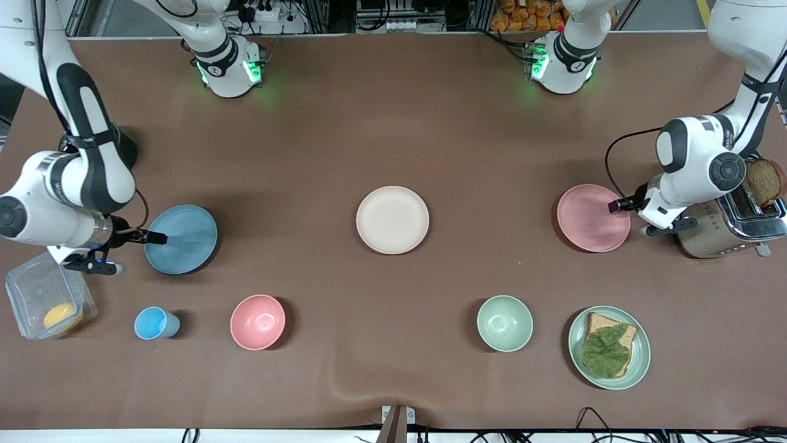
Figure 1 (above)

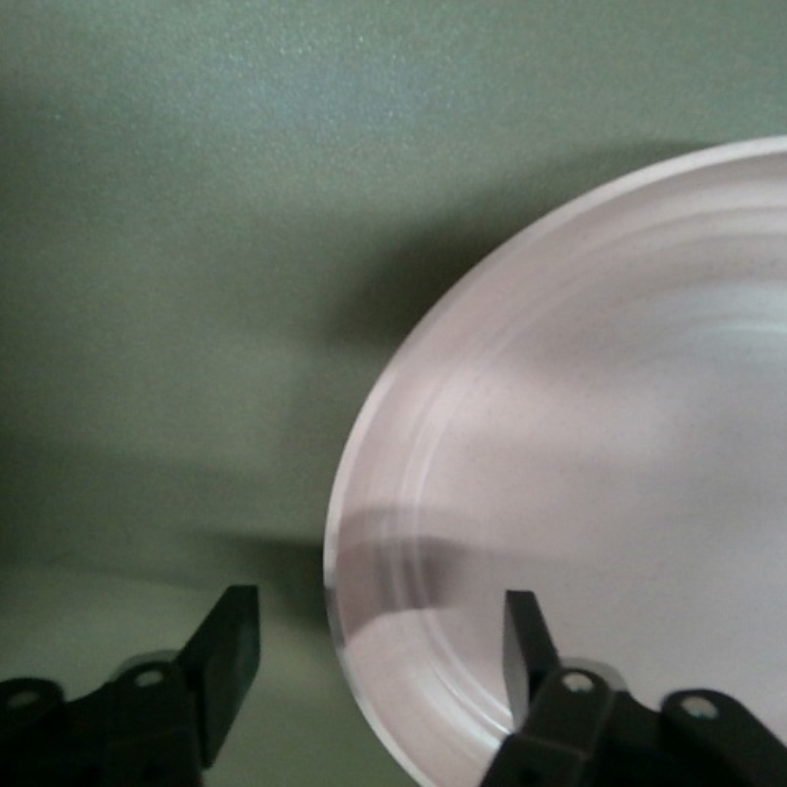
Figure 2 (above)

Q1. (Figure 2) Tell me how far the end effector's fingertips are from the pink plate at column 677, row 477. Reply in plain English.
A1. Distance from the fingertips to the pink plate at column 677, row 477: 87 mm.

